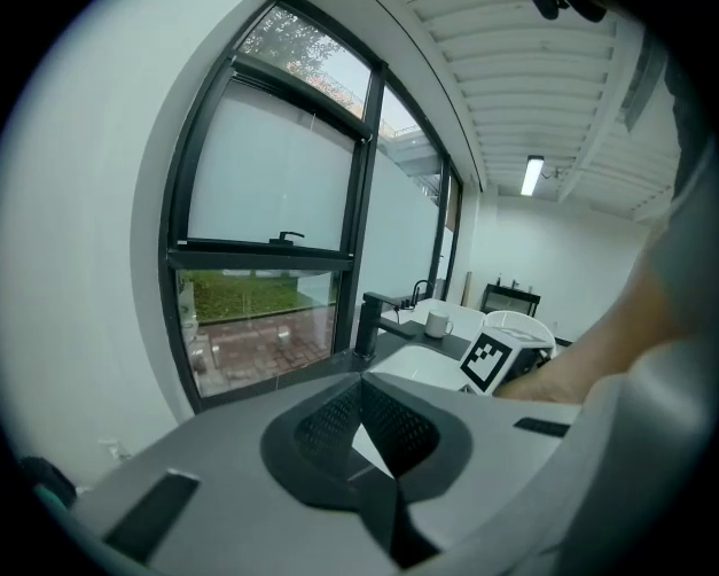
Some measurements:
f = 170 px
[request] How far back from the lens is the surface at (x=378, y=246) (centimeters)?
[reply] 158.4
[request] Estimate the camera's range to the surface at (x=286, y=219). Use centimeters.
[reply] 87.2
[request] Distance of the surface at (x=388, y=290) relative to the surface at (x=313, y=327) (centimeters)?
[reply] 97.3
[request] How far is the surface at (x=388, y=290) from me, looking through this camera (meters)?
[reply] 1.918
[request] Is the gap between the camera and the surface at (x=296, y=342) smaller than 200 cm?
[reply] Yes.
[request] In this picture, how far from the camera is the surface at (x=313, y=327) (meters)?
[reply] 1.258
